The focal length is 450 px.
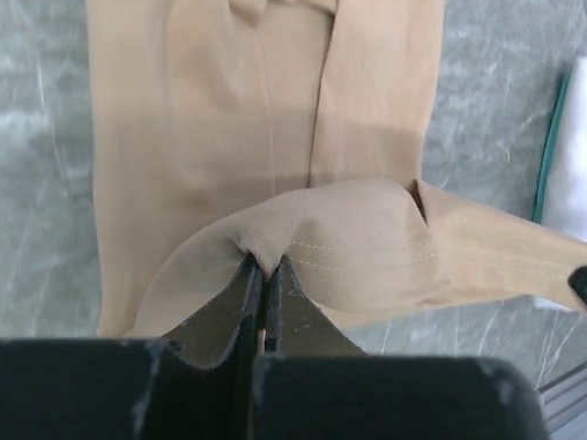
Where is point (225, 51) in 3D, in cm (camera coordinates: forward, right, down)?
(24.6, -3.7, -9.3)

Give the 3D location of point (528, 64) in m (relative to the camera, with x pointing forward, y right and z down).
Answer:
(0.402, 0.211, -0.140)

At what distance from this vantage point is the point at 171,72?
0.233m

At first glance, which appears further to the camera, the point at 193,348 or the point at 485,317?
the point at 485,317

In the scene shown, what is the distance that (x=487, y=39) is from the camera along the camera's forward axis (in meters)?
0.364

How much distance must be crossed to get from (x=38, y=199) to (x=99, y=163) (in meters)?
0.033

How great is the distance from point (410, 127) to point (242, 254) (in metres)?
0.220

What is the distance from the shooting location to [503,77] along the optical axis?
1.262 feet

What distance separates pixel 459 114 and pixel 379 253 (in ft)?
0.767

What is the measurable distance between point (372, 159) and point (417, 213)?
12.1 cm

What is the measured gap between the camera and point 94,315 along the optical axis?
236 millimetres

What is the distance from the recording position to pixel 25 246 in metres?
0.212

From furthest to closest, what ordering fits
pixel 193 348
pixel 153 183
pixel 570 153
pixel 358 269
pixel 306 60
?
1. pixel 570 153
2. pixel 306 60
3. pixel 153 183
4. pixel 358 269
5. pixel 193 348

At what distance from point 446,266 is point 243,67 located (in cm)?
15.3

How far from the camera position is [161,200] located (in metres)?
0.243

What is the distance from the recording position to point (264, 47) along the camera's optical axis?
0.848ft

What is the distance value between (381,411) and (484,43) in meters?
0.395

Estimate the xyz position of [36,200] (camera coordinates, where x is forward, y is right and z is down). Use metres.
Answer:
(0.211, -0.121, -0.009)

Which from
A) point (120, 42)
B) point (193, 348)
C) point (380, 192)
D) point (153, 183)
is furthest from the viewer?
point (153, 183)

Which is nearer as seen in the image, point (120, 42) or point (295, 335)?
point (295, 335)

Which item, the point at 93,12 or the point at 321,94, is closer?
the point at 93,12

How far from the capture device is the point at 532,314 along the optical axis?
493 mm

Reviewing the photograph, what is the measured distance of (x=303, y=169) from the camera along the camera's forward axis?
0.290 metres
